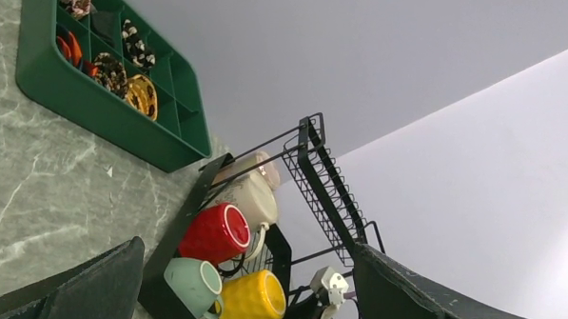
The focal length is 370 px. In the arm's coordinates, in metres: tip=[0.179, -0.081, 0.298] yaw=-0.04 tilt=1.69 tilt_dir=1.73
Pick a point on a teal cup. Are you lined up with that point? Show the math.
Teal cup: at (194, 280)
Where the gripper would land if lowered vertically: left of the image
Gap right in the image ≈ 0.178 m
Gap up in the image ≈ 0.209 m
Image right, in the arm's axes = (cos(yaw), sin(yaw)) = (cos(-0.04), sin(-0.04)) = (0.999, -0.040)
Image up, in the arm's axes = (-sin(yaw), cos(yaw)) = (0.040, 0.999)
Move = gap right · image right + gap up · image up = 0.178 · (0.999, -0.040) + 0.209 · (0.040, 0.999) = (0.186, 0.202) m
Target = tip + move = (0.179, -0.081) + (0.186, 0.202) = (0.365, 0.121) m
Length of the move = √(0.186² + 0.202²) = 0.275 m
Lined up (within 0.02 m)? 0.275 ≥ 0.02, so no
